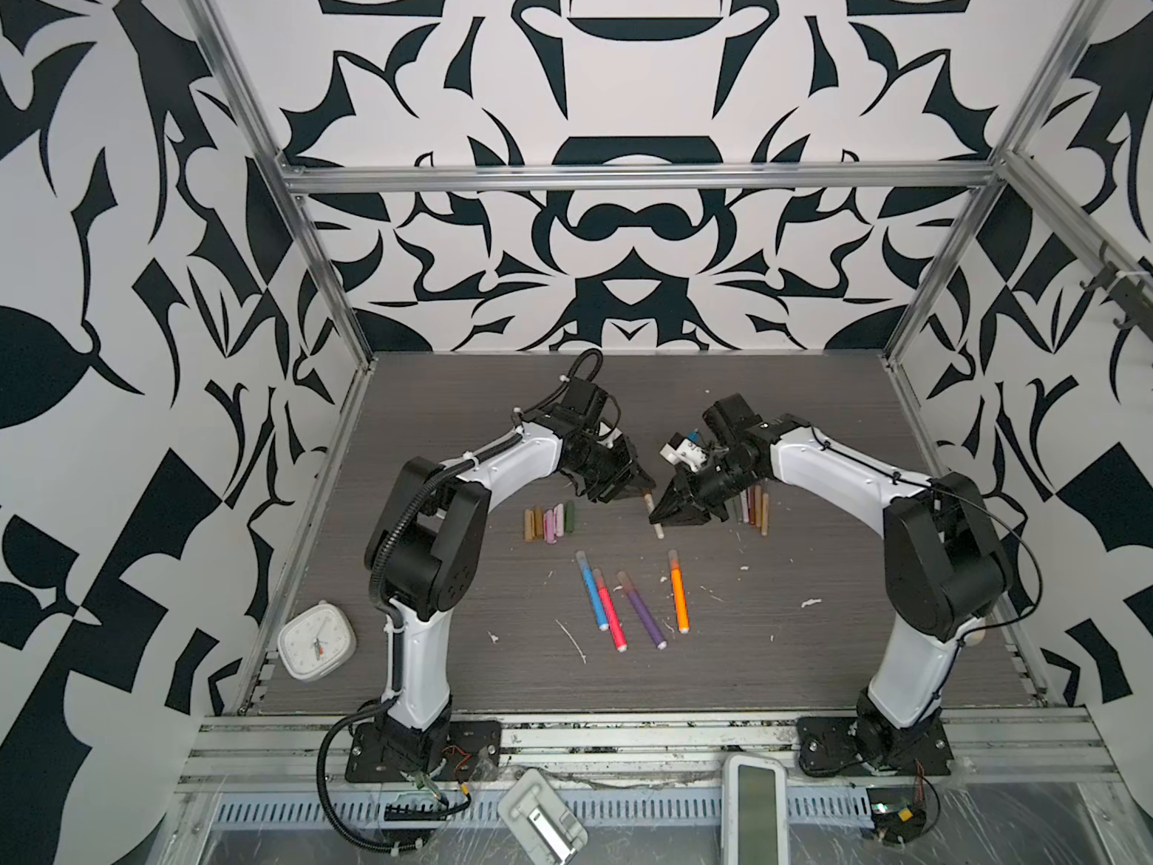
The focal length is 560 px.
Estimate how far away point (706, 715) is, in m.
0.784
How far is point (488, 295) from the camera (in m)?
1.159
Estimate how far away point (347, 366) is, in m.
1.258
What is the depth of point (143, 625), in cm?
70.1
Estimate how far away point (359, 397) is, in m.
1.212
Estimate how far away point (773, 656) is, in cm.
83.4
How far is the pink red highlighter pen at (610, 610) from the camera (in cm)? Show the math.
Edge pixels: (597, 571), (623, 650)
Physical size ≈ 12.4 cm
Apparent size = sqrt((623 - 597)^2 + (650 - 571)^2) = 83 px
Distance = focal length * physical size / apparent size = 560 * 12.4 / 83 = 83.7 cm
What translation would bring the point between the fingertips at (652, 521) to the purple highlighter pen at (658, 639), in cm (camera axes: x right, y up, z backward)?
0.7, -17.6, 1.4
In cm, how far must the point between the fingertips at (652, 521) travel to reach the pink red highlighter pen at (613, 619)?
16.3
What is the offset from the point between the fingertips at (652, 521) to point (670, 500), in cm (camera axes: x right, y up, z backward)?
2.6, 3.5, 1.1
